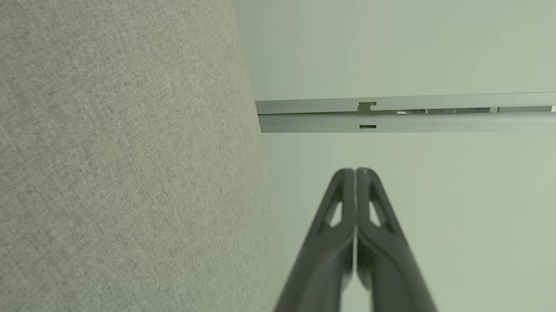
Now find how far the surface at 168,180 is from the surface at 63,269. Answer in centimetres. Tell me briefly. Measured in 3D, the distance from the surface at 63,269 to the surface at 168,180 is 8.8cm.
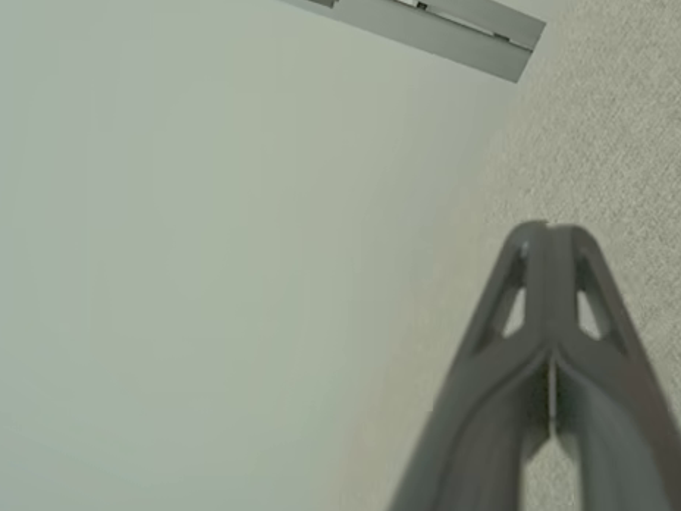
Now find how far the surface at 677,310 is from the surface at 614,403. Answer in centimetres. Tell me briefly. Measured in 3D, the distance from the surface at 614,403 to the surface at 677,310 is 15.6cm.
